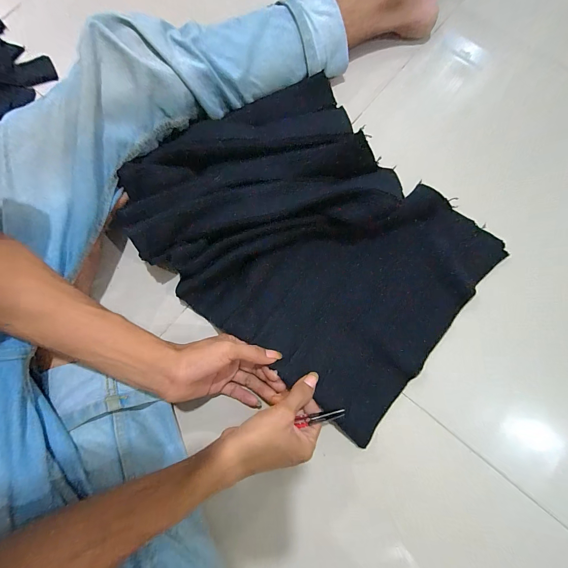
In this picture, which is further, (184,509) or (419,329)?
(419,329)

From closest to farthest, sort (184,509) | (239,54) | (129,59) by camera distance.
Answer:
(184,509), (129,59), (239,54)

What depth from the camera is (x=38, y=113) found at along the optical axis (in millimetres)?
330

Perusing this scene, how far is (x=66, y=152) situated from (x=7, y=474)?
0.341 meters

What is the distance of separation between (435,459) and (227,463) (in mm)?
270

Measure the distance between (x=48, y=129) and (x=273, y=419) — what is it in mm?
405

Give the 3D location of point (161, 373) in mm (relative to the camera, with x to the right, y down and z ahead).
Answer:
(-123, 89, 293)

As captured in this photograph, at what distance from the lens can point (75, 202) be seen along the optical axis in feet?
1.129

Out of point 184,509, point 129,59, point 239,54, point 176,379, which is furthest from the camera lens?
point 239,54

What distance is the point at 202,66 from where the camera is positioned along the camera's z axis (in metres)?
0.365

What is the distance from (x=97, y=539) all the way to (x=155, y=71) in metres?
0.468

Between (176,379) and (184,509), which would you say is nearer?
(184,509)

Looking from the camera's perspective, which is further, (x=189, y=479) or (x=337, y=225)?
(x=337, y=225)

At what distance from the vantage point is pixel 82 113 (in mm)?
333

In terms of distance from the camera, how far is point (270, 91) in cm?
42.7

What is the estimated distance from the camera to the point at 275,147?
0.417 m

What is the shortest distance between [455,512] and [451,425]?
97 mm

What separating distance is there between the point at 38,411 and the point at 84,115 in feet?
1.082

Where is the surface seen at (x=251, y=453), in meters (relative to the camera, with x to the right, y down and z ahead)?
(-0.030, 0.159, 0.273)

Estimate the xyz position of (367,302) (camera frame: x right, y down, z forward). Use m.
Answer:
(0.116, 0.026, 0.407)

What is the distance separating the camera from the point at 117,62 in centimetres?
32.5

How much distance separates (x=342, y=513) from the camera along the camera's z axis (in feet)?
1.148

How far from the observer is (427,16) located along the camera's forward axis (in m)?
0.484
